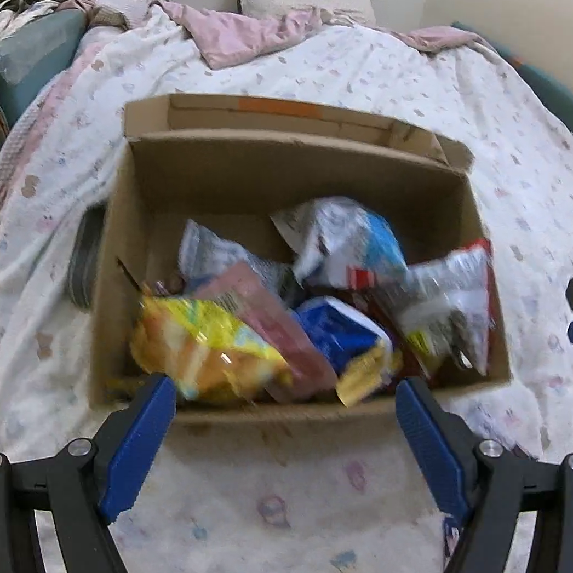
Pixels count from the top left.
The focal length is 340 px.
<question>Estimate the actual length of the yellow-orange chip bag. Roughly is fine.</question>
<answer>Around 3in long.</answer>
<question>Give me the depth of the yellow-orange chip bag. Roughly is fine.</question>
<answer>I'd say 7in.</answer>
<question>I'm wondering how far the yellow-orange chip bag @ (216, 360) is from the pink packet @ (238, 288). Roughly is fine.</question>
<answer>Looks like 2in.</answer>
